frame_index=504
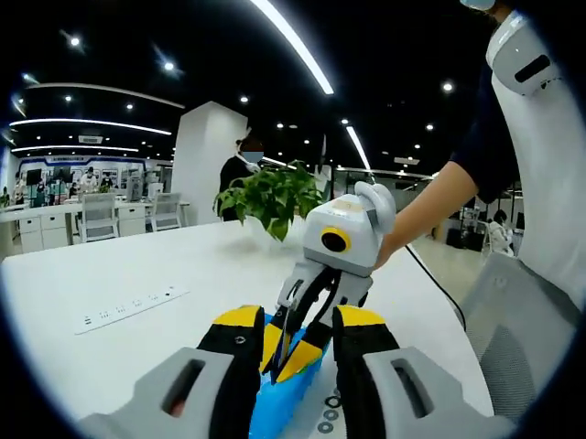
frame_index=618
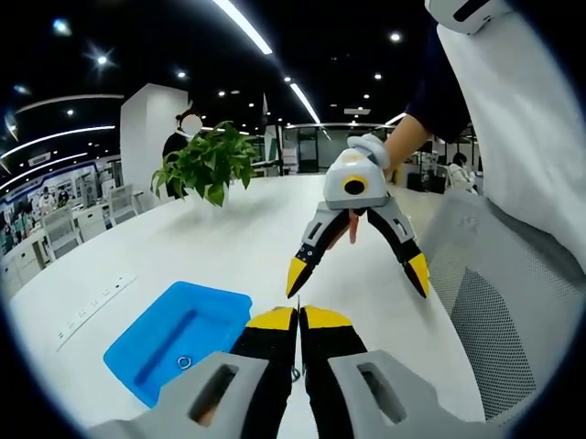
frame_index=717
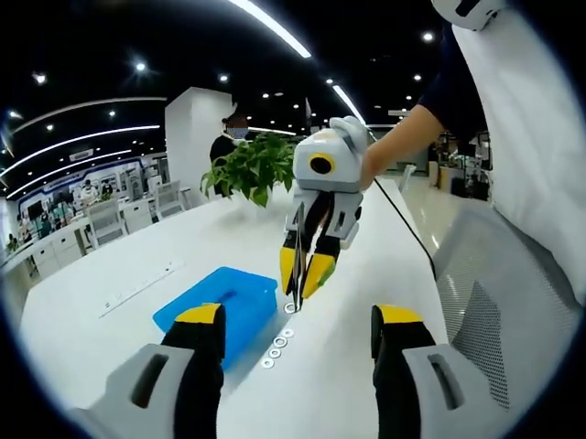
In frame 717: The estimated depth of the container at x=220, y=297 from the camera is 1.0 feet.
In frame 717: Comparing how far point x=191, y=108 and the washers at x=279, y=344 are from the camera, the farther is point x=191, y=108.
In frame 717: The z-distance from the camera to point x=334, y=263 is 0.6 feet.
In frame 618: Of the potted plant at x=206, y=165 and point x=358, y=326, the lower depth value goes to point x=358, y=326.
